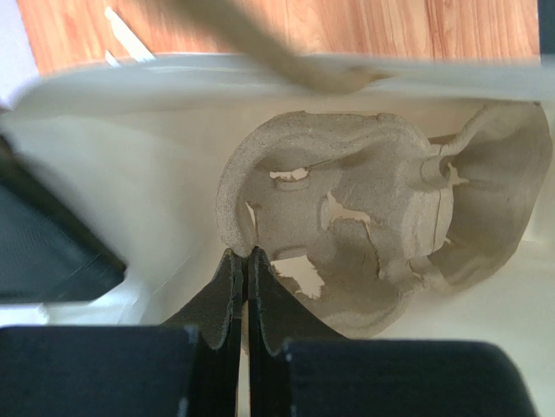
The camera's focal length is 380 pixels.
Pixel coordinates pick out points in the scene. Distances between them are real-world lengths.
measured distance the spot at pixel <411, 54> to the spot at pixel <360, 141>: 22.8 centimetres.
the spot at pixel <239, 281> vs the pulp cup carrier at <360, 226> farther: The pulp cup carrier at <360, 226>.
the spot at pixel <526, 41> z distance from camera: 28.1 centimetres.
shallower of the spot at pixel <411, 54> and the spot at pixel <360, 141>: The spot at pixel <360, 141>.
